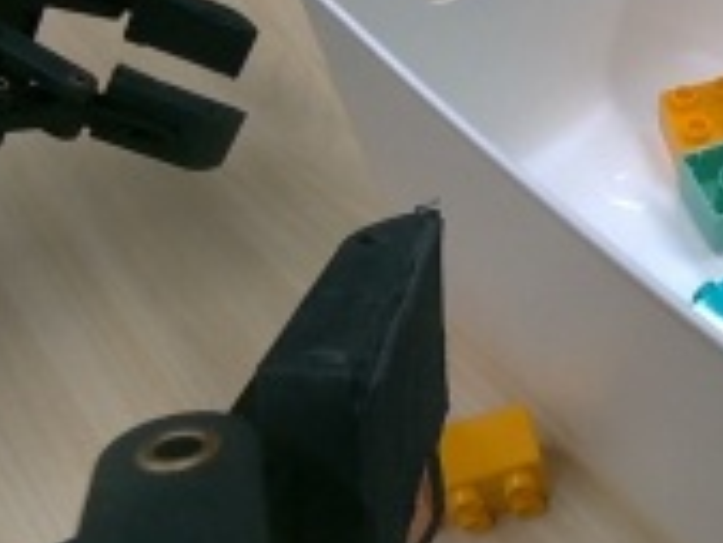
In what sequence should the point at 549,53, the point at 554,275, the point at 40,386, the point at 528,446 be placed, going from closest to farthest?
the point at 554,275, the point at 528,446, the point at 549,53, the point at 40,386

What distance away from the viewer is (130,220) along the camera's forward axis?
15.51 inches

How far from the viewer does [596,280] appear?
169 mm

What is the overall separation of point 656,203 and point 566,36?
0.07m

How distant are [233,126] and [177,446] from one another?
238 millimetres

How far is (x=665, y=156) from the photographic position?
34.1cm

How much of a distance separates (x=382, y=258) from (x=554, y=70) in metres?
0.27

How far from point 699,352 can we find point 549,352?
8.5 cm

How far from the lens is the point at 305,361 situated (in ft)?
0.24

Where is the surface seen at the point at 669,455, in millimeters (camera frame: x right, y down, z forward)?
(70, 43, 206)

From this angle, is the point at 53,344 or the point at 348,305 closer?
the point at 348,305

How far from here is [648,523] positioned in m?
0.27

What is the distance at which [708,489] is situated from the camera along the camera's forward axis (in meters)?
0.20

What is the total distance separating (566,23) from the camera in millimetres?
330

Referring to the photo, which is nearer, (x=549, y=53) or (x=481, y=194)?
(x=481, y=194)

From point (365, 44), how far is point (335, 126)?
198mm

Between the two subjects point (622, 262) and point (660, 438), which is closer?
point (622, 262)

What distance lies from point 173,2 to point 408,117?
5.99 inches

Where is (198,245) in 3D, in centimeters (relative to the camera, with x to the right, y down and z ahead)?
(-5.9, -1.0, 37.8)

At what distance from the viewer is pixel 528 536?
0.28 metres

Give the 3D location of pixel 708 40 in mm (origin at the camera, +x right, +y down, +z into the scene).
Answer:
(138, -93, 351)

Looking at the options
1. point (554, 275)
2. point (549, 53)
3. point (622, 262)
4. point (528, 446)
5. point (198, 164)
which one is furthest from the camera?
point (549, 53)

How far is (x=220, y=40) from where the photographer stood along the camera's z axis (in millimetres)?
340
